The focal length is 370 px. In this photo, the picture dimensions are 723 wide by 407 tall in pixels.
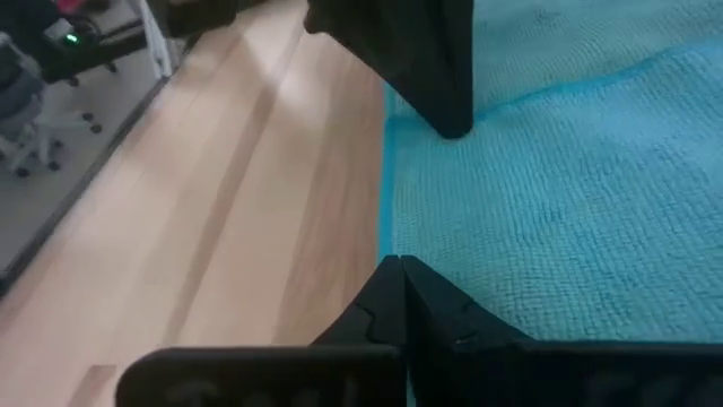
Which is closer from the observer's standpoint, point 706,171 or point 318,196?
point 706,171

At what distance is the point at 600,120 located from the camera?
0.429 ft

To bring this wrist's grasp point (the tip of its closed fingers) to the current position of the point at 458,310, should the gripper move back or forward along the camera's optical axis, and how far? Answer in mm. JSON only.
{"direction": "back", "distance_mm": 39}

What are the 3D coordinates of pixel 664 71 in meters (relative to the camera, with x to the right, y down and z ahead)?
(0.111, -0.049, 0.133)

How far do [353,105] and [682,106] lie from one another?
0.477 feet

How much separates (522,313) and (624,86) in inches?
3.94

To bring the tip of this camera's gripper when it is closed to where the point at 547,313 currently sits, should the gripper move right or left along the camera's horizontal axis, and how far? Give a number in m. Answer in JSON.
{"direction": "right", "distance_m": 0.039}

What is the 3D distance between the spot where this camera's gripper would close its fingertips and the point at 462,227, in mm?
30

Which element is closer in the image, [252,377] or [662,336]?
[252,377]

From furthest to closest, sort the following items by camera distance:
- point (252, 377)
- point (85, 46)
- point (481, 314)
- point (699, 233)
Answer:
point (85, 46) > point (699, 233) > point (481, 314) > point (252, 377)

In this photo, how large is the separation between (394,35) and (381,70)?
0.021 metres

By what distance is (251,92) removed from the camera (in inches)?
10.64

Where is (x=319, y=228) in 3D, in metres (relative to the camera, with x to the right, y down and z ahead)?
(-0.018, 0.010, 0.158)

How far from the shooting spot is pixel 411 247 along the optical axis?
0.419ft

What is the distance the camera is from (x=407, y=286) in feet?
0.277

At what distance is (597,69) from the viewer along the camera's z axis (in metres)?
0.148

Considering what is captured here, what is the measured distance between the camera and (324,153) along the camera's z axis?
0.191 m

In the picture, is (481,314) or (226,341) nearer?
(481,314)

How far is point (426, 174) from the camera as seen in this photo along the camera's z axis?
14.6 cm

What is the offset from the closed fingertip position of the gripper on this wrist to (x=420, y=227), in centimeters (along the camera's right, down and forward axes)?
(1.0, -1.1, 2.2)

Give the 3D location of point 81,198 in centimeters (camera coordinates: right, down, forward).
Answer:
(-19.6, -0.5, 25.4)

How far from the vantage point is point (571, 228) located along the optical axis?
11.0 cm

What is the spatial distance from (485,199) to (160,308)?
143mm

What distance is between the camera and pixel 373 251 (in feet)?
0.461

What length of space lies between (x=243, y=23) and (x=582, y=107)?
0.365 meters

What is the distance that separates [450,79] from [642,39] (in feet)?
0.269

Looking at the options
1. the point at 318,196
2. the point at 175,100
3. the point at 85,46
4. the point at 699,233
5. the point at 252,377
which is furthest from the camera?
the point at 85,46
